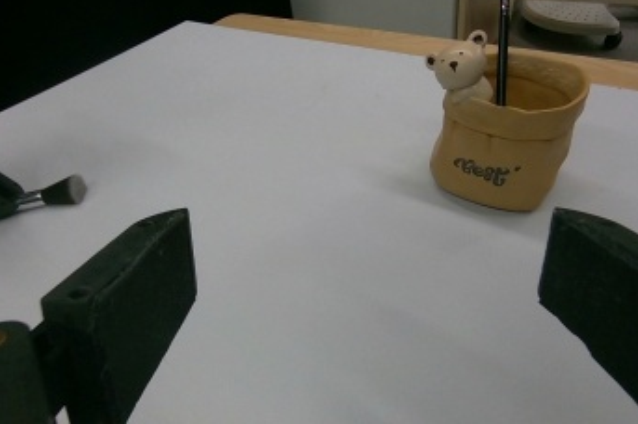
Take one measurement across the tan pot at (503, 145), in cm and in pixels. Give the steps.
Real size ≈ 9.8 cm
Opposite edges: (485, 203), (528, 54)
Size in the image = √((528 − 485)² + (203 − 54)²) = 155 px
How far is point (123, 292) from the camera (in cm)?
6.6
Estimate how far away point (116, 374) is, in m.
0.06
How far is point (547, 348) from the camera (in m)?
0.20
